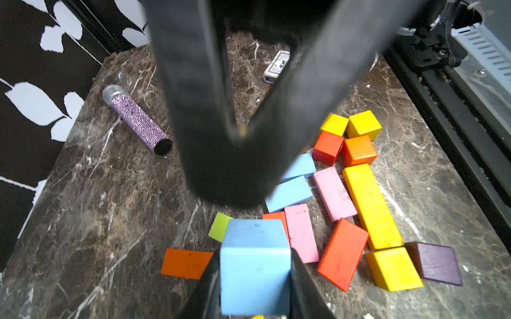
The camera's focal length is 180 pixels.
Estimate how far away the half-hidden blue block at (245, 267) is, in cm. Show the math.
Real span: about 3.0 cm
Endpoints: (220, 267), (290, 267)
Span in the image = 290 - 220 = 70 px
Depth = focal length * real span / span in the image = 180 * 3.0 / 70 = 7.7 cm
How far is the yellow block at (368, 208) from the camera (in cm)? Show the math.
Real span: about 3.2 cm
Endpoints: (358, 212), (385, 202)
Span in the image = sqrt((385 - 358)^2 + (212 - 202)^2) = 29 px
Depth = focal length * real span / span in the image = 180 * 3.2 / 29 = 19.9 cm
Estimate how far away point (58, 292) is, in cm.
26.9
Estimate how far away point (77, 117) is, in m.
0.47
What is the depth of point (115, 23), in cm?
56.7
